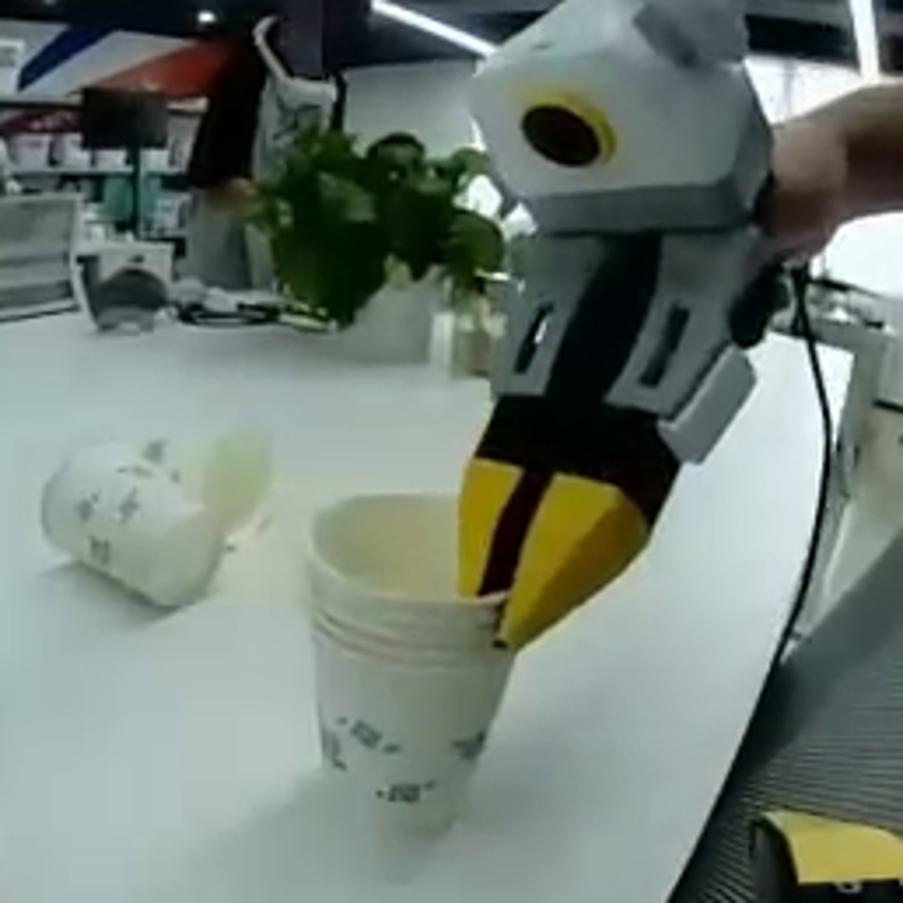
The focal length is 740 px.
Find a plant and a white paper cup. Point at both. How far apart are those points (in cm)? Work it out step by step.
Plant: at (355, 215), depth: about 80.3 cm
White paper cup: at (120, 512), depth: about 35.0 cm
Difference across the image: about 34.3 cm
Depth difference = 80.3 - 35.0 = 45.3 cm
Distance = sqrt(difference across the image^2 + depth difference^2) = sqrt(34.3^2 + 45.3^2) = 56.8 cm
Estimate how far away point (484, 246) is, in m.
0.854
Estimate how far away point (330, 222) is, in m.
0.818
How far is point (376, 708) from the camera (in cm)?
20.8
